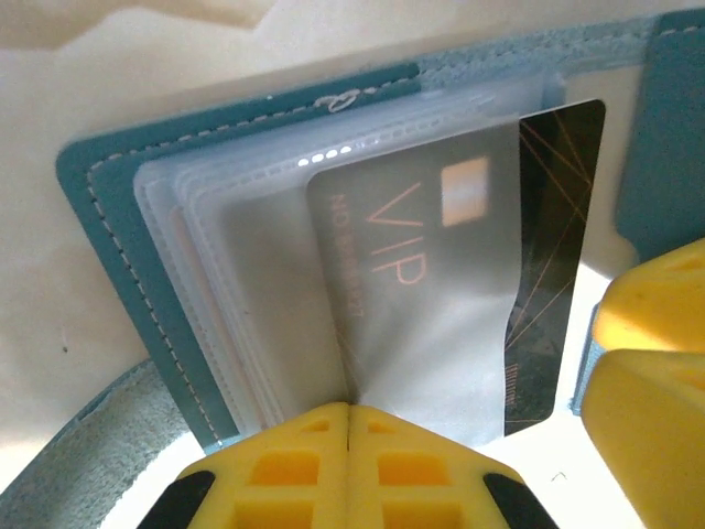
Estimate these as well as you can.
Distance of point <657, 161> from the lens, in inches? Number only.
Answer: 3.7
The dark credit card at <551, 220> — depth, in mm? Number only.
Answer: 91
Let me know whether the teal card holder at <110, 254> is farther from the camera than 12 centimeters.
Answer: no
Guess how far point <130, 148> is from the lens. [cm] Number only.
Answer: 6.4
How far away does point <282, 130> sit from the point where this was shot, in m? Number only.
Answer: 0.070
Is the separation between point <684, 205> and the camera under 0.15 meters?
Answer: yes
